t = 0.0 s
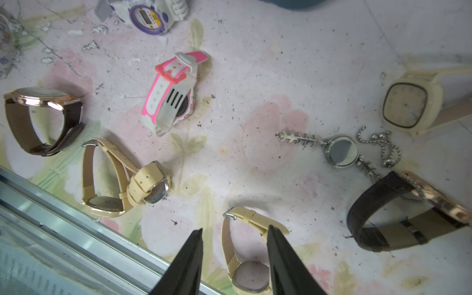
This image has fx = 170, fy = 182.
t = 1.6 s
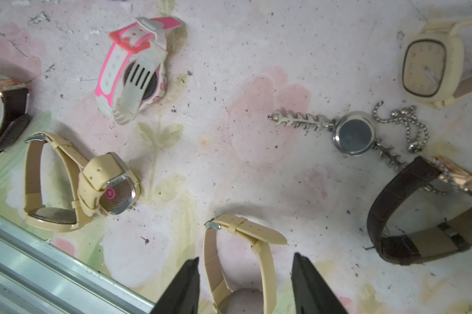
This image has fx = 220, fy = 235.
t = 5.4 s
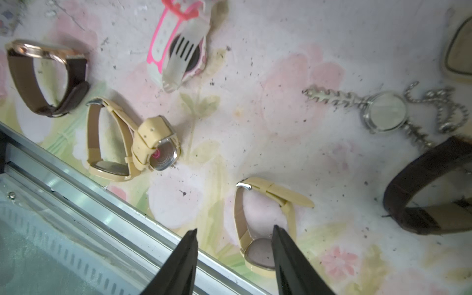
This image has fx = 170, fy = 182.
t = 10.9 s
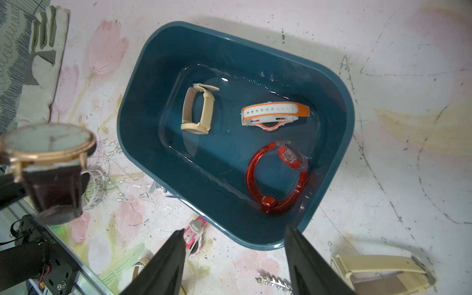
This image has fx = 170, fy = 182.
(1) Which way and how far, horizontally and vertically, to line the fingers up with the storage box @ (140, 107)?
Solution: 5.1 in left, 1.1 in up.
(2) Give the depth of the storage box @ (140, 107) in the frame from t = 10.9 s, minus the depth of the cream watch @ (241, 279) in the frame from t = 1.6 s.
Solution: 2.3 in.
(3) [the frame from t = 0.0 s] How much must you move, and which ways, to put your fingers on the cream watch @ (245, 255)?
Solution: 0.5 in right, 3.3 in down, 1.7 in forward.
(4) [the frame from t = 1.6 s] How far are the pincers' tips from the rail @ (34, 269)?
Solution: Around 8.9 in.
